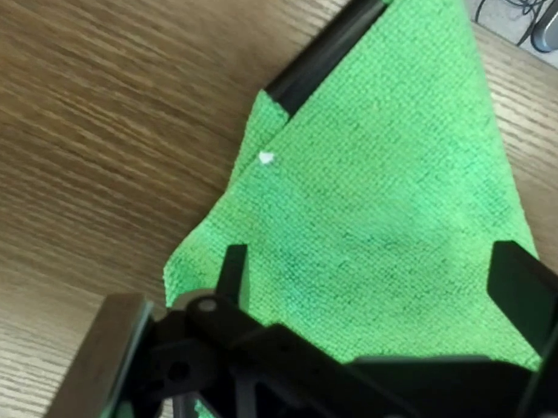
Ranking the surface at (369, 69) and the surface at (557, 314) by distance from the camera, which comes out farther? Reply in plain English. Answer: The surface at (369, 69), by depth.
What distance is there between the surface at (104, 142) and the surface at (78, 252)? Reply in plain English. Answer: About 4.6 centimeters apart.
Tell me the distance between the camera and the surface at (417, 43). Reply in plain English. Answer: Estimated at 16.0 centimeters.
